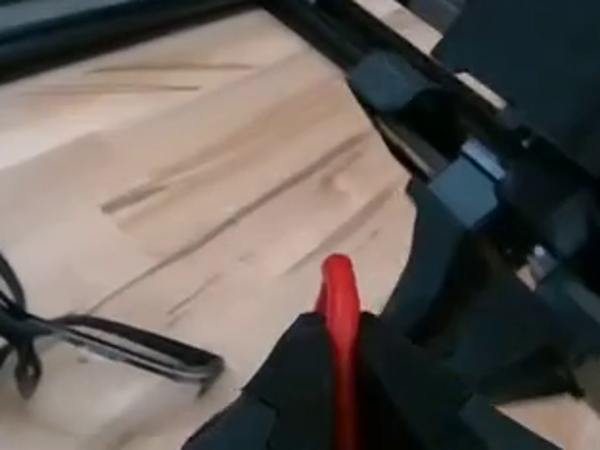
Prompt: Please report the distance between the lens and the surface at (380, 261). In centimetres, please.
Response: Estimated at 37.0 centimetres.

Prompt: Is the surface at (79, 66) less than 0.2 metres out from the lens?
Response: No.

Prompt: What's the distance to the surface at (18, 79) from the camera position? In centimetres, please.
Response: Around 34.6 centimetres.

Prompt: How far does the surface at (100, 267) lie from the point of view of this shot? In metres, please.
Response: Depth: 0.286 metres.

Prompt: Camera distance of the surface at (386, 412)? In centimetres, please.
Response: The surface at (386, 412) sits about 7.4 centimetres away.

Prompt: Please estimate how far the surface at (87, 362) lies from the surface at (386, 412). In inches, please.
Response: Roughly 8.1 inches in a straight line.

